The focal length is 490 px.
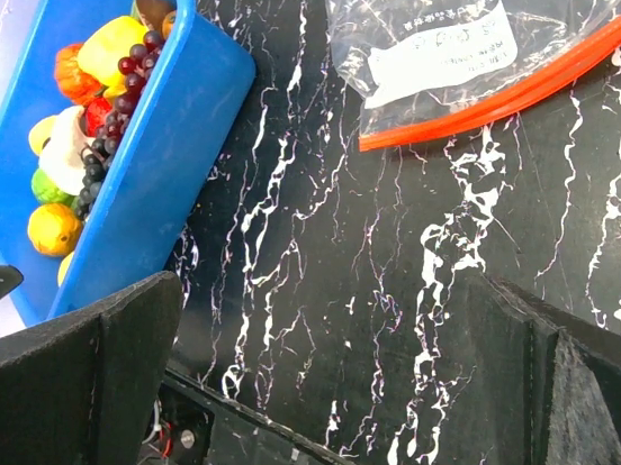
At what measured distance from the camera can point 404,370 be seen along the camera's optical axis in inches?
15.68

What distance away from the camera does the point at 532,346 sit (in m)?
0.10

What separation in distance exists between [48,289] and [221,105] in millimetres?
295

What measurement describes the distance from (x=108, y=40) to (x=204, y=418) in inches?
17.02

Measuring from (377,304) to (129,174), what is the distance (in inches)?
10.53

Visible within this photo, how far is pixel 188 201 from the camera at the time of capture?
57.3 cm

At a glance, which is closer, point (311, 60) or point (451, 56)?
point (451, 56)

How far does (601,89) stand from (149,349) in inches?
13.48

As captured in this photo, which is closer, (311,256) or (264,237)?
(311,256)

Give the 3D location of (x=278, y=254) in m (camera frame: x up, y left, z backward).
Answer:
(-0.022, 0.031, -0.499)

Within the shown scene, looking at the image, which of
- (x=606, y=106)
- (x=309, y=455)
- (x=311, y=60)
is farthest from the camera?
(x=311, y=60)

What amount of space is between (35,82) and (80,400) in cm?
67.1

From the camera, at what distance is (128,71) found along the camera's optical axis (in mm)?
526

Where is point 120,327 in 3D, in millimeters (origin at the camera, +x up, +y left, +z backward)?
(-21, 42, -111)

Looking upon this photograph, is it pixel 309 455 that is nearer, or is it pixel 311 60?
pixel 309 455

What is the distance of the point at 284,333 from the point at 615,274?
0.970 feet

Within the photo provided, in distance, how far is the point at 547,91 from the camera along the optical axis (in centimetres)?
33.3

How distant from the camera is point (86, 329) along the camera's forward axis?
10.3cm

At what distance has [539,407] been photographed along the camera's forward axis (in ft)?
0.31

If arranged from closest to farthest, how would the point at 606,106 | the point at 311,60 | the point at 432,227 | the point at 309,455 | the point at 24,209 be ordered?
1. the point at 606,106
2. the point at 432,227
3. the point at 309,455
4. the point at 311,60
5. the point at 24,209

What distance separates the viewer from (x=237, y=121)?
0.56 metres

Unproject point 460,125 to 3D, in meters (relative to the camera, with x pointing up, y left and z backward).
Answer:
(0.083, -0.117, -0.369)

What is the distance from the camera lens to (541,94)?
0.34 m
